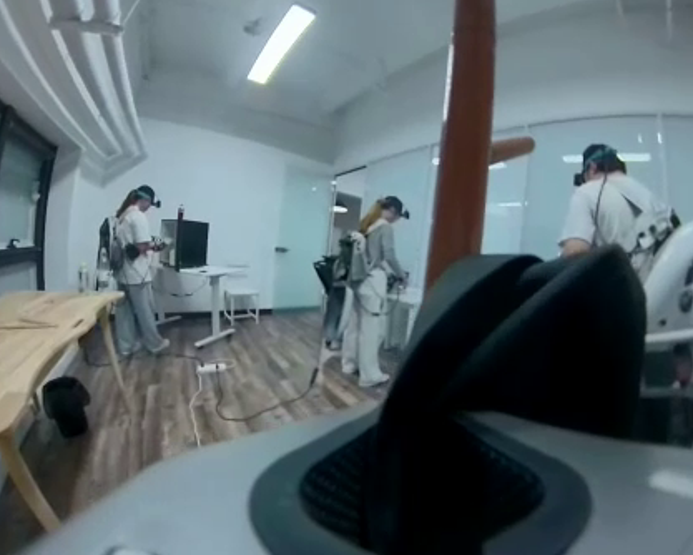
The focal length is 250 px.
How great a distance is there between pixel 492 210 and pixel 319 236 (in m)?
2.960

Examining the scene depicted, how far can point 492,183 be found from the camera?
2006mm

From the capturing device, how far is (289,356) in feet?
8.692

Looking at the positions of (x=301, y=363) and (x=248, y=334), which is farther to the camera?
(x=248, y=334)

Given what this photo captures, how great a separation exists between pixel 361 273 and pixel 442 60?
2.878 metres

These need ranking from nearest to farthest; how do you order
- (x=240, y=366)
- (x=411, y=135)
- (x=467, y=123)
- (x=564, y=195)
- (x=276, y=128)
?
(x=467, y=123)
(x=564, y=195)
(x=240, y=366)
(x=411, y=135)
(x=276, y=128)

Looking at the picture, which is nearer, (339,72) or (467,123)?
(467,123)

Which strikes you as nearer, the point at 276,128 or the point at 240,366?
the point at 240,366

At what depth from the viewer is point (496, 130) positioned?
1.971 meters

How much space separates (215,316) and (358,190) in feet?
8.994

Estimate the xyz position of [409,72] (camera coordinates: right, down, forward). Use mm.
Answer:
(663, -2711, 2711)

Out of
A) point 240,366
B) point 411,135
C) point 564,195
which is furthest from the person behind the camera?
point 411,135

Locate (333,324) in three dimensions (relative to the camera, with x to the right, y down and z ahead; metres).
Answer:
(-0.111, 0.371, 1.993)

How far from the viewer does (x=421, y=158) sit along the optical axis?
9.044ft

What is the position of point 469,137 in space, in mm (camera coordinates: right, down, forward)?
(66, -83, 121)

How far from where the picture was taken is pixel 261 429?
1479mm

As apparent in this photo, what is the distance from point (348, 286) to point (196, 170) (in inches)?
114.05

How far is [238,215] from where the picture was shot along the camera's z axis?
365.3cm

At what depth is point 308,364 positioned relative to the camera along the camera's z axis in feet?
8.151

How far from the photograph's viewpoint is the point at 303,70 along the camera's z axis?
297.2cm

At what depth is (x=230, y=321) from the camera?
3551mm

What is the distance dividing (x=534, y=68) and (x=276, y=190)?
370.0 centimetres

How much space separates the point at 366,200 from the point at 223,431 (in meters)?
3.163
